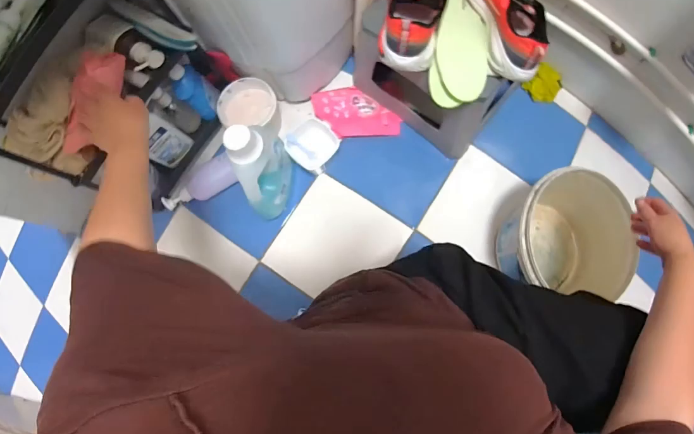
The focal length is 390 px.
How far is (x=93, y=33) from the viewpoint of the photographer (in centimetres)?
54.5

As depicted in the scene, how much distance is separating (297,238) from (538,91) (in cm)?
69.8

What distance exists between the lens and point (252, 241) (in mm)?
872

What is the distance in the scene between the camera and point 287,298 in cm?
79.3

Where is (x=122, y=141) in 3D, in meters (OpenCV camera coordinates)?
(-0.288, -0.106, 0.441)

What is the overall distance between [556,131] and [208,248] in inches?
35.26

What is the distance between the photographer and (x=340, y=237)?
83.8 centimetres

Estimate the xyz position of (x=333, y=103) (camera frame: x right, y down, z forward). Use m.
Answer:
(-0.029, -0.262, 0.875)

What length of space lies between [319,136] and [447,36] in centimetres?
34.3

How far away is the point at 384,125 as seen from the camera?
0.864 m

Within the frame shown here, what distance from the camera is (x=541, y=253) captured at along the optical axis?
2.684 feet

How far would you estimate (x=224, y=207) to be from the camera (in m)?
0.875

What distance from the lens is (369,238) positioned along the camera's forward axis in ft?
2.726

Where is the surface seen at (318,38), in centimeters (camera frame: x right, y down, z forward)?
(-5.0, -35.8, 72.0)

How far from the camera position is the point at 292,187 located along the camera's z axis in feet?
2.814
